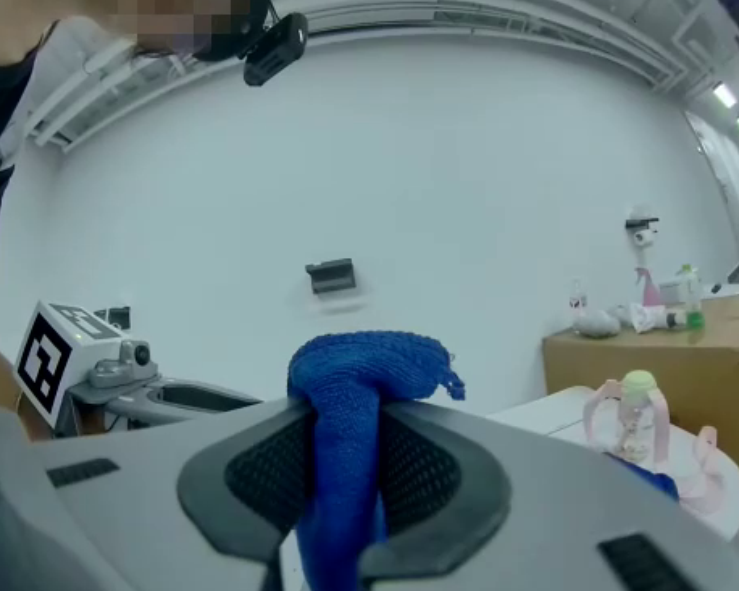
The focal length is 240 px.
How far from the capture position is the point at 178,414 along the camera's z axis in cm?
12.5

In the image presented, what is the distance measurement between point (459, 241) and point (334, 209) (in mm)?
539

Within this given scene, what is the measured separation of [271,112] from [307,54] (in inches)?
21.63

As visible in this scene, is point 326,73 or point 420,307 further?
point 326,73

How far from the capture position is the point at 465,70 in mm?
1095

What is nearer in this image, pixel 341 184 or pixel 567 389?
pixel 567 389

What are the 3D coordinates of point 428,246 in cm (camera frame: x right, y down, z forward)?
(24.1, -19.8, 96.7)

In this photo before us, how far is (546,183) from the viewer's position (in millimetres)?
1018

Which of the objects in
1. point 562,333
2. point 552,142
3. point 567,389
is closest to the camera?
point 567,389

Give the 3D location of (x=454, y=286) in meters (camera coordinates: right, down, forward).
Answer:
(0.339, -0.033, 0.952)

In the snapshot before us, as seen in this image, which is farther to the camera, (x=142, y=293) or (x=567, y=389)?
(x=142, y=293)

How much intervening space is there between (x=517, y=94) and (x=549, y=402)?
1633 mm

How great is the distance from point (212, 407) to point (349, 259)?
28.76 inches

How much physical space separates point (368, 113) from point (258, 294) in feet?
3.359

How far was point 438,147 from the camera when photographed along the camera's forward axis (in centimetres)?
102.3

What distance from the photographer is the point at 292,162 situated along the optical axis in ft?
3.294

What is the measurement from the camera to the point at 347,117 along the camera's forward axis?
103.4 centimetres

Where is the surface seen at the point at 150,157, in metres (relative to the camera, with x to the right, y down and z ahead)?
(-1.315, -0.822, 1.007)

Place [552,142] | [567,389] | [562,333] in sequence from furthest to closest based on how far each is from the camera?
1. [552,142]
2. [562,333]
3. [567,389]

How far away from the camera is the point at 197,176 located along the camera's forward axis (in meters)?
0.996

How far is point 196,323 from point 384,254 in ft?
2.887

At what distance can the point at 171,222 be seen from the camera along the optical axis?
97.5cm

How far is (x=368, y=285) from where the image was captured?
3.110 ft
